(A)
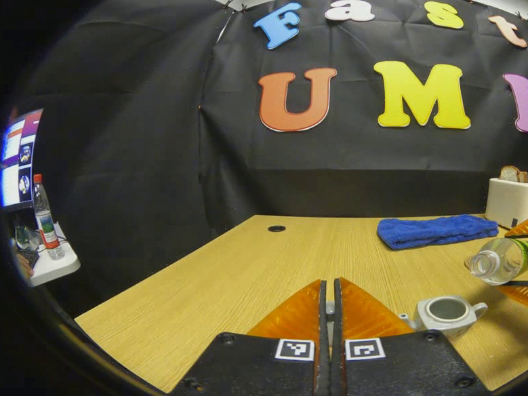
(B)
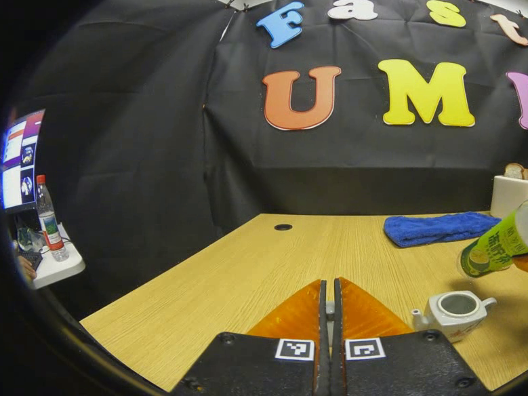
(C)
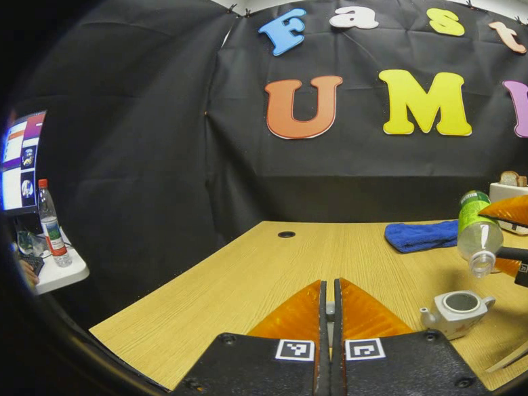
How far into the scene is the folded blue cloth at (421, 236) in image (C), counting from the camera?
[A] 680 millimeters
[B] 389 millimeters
[B] 389 millimeters
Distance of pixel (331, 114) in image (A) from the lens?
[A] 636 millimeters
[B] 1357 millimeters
[A] 636 millimeters
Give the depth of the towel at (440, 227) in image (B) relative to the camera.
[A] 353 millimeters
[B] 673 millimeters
[A] 353 millimeters
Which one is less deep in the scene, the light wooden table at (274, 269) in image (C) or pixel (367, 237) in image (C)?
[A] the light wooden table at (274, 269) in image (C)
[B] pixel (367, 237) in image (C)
[A] the light wooden table at (274, 269) in image (C)
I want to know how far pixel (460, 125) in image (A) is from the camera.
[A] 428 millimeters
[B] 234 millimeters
[A] 428 millimeters
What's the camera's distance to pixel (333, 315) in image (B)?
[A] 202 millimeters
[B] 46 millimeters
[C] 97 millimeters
[C] 97 millimeters
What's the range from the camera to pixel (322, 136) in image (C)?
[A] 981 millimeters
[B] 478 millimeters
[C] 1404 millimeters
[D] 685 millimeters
[D] 685 millimeters
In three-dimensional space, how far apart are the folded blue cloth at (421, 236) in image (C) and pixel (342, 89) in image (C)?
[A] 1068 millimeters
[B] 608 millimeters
[B] 608 millimeters
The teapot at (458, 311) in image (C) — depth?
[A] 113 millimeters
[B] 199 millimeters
[A] 113 millimeters
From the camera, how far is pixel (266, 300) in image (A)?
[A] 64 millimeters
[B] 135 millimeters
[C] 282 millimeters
[C] 282 millimeters
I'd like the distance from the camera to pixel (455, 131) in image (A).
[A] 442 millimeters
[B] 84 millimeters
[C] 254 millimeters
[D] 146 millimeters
[A] 442 millimeters
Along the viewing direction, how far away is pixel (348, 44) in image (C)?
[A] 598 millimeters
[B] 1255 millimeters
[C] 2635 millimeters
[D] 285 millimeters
[A] 598 millimeters
